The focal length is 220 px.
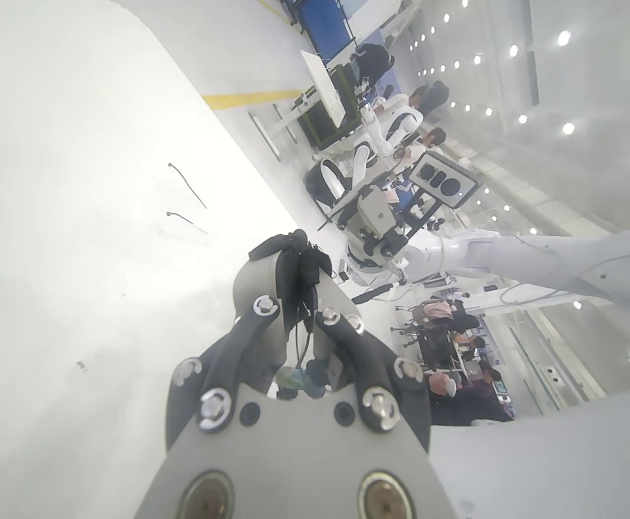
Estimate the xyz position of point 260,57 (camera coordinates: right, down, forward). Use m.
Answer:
(-0.515, -2.401, 2.631)

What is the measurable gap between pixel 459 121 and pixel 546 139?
2007 millimetres

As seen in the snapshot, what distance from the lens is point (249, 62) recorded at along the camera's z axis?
7.688ft

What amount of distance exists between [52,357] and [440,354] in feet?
12.96

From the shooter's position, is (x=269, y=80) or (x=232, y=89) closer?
(x=232, y=89)

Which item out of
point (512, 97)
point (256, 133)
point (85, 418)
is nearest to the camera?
point (85, 418)

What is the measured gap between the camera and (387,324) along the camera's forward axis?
11.168 feet

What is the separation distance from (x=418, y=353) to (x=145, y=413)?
4092mm

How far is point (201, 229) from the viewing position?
376 mm

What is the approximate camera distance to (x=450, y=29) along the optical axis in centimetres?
473.2

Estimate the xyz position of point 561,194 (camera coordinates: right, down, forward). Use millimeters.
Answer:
(4721, -1159, 4001)

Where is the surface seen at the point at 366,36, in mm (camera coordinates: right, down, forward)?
(1357, -4716, 4662)

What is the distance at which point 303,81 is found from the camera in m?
3.69

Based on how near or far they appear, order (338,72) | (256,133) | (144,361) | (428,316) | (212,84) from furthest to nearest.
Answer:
(428,316) > (338,72) > (256,133) > (212,84) > (144,361)

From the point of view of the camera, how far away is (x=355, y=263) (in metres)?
0.32

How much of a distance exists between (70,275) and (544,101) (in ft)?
20.49

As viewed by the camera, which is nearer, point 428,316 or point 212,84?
point 212,84

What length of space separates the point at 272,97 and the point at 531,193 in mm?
5147

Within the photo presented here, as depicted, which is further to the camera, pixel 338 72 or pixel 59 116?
pixel 338 72

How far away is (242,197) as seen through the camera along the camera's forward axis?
509 millimetres

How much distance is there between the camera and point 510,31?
12.554 feet

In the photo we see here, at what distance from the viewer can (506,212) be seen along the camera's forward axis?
180.17 inches

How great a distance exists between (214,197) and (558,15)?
583.7 centimetres
